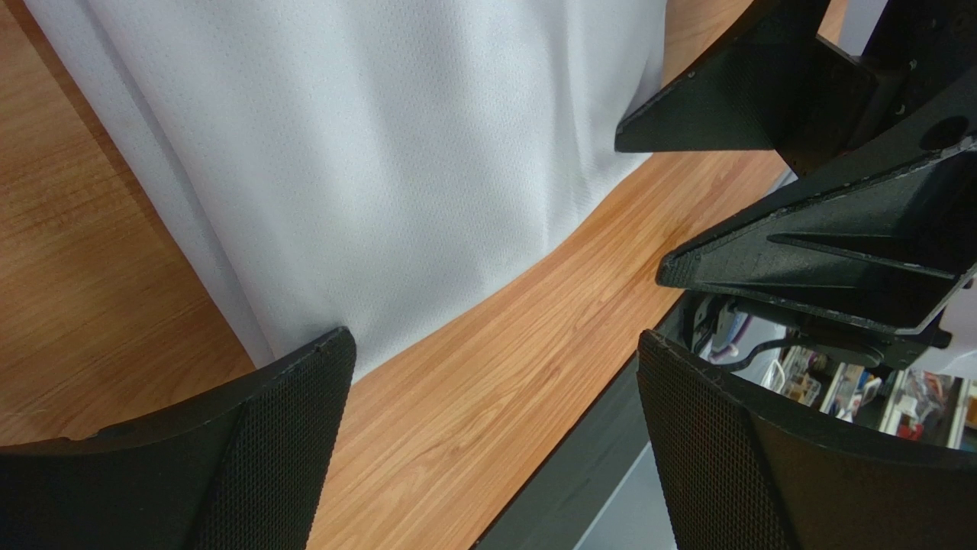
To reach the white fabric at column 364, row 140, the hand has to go left.
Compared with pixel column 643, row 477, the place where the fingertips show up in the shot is higher.
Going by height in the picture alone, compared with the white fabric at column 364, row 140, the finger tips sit lower.
